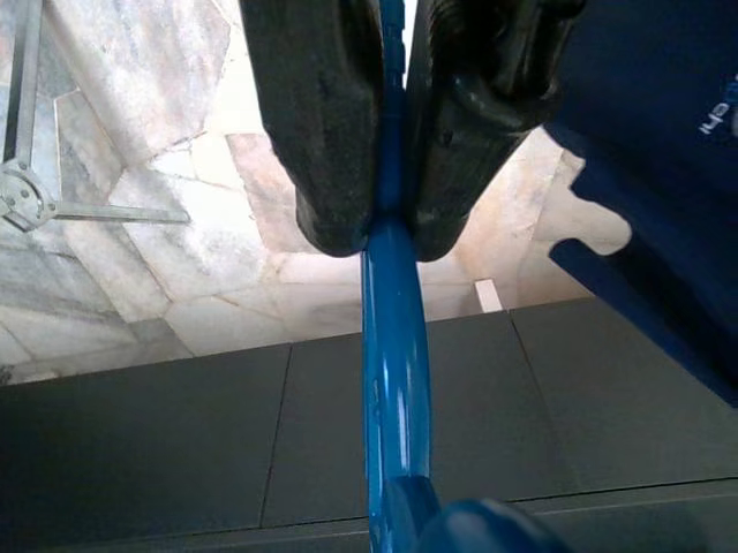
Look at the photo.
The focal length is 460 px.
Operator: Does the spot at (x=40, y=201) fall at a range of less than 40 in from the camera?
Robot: yes
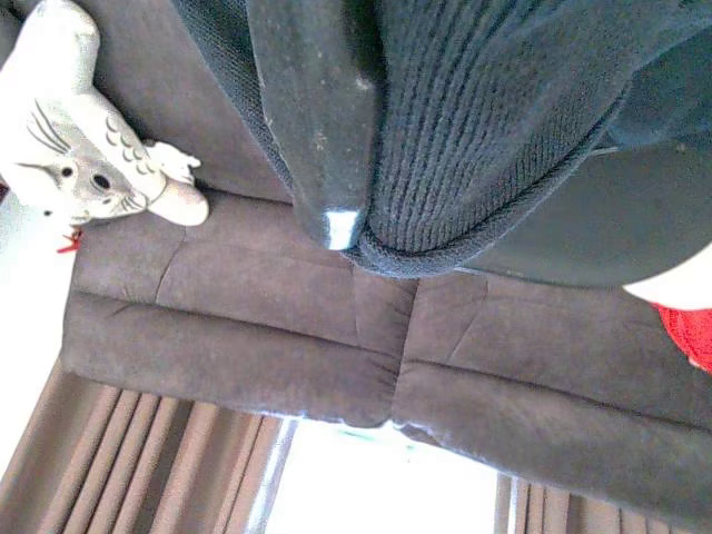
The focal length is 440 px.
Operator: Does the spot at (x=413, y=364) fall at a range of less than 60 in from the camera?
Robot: yes
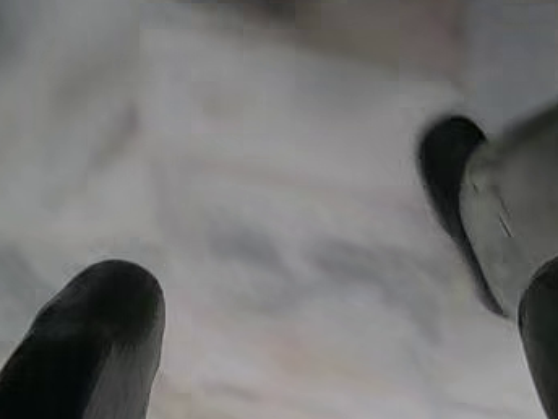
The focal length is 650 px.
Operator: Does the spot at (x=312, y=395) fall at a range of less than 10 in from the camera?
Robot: no
